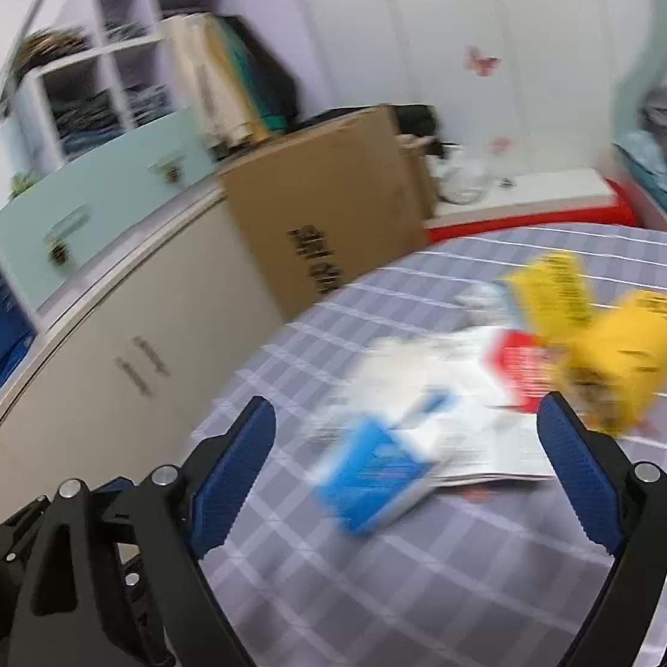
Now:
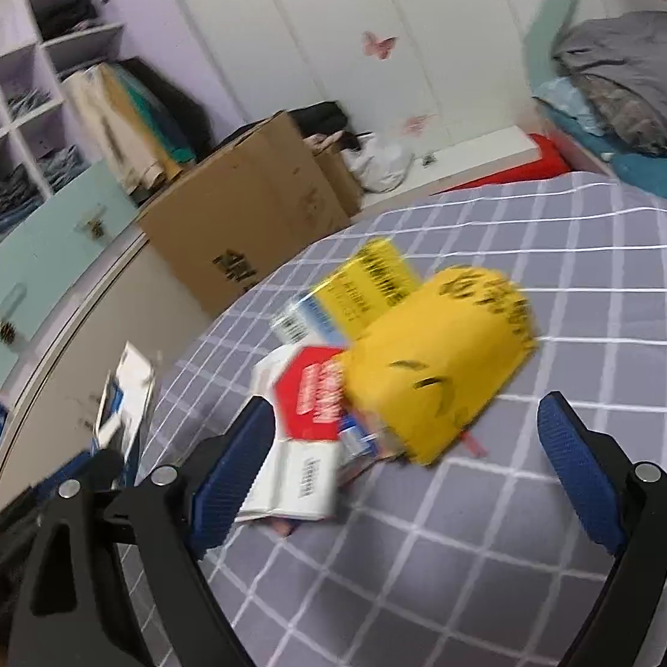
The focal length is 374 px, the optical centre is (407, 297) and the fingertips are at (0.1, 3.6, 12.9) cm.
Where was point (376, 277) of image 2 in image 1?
[556, 283]
